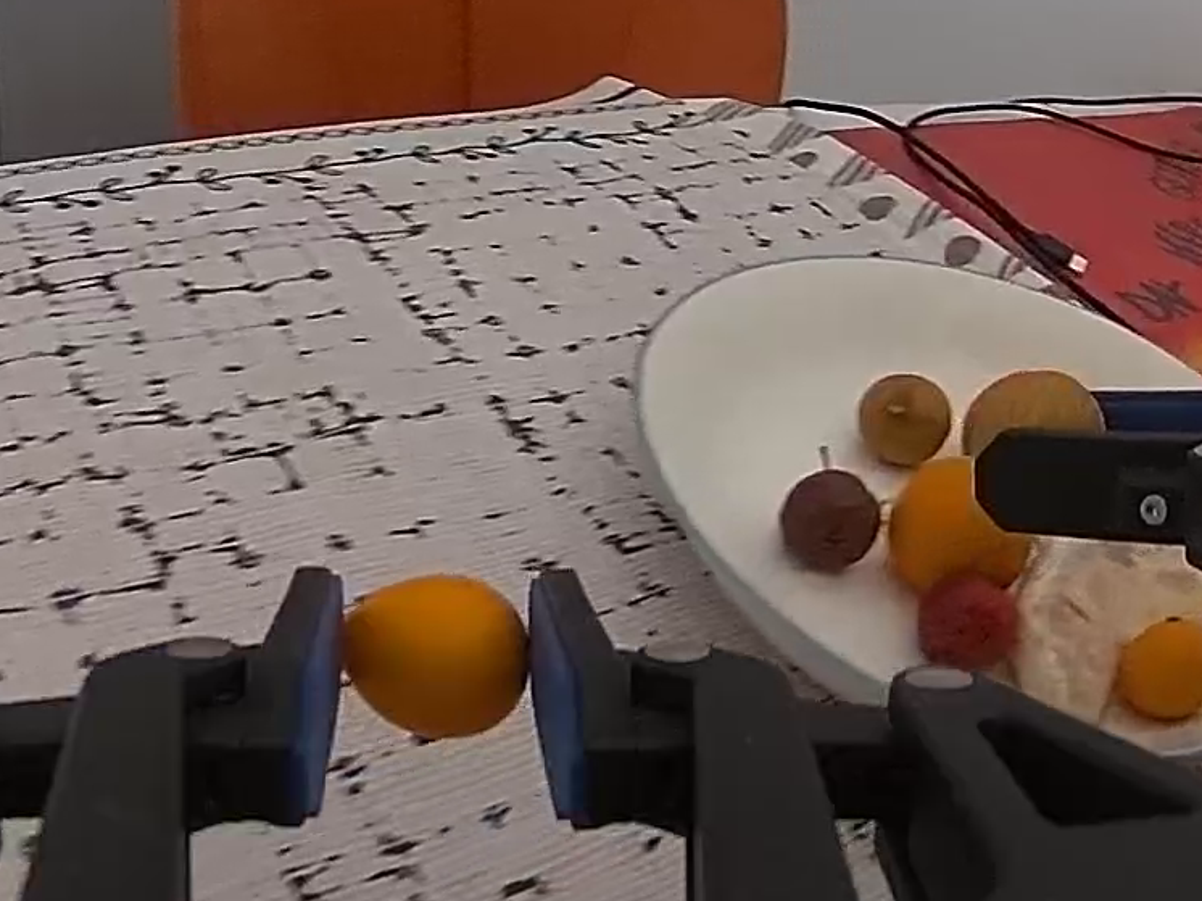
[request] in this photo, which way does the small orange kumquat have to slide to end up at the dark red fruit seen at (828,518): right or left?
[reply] right
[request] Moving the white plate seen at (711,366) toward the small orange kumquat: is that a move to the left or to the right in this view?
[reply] left
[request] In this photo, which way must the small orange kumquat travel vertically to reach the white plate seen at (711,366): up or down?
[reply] up
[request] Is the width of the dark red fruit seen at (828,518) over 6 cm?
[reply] Nope
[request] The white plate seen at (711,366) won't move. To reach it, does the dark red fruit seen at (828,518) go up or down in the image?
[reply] up
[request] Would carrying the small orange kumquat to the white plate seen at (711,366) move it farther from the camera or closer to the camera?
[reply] farther
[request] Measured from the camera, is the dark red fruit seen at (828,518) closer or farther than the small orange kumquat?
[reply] farther
